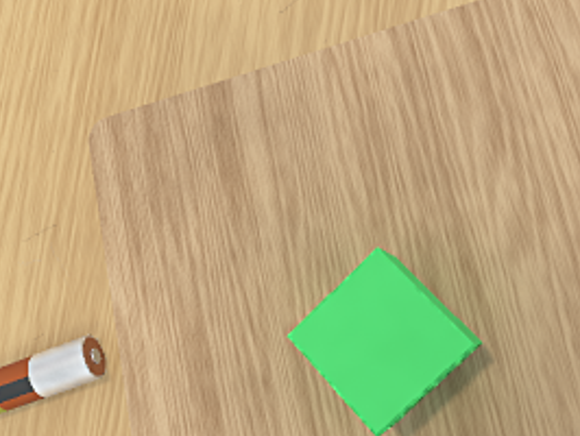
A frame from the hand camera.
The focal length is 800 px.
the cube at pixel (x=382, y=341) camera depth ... 0.30 m
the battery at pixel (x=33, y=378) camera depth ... 0.37 m
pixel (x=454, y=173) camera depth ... 0.35 m
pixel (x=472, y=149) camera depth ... 0.35 m
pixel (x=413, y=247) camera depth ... 0.35 m
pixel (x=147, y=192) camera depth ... 0.38 m
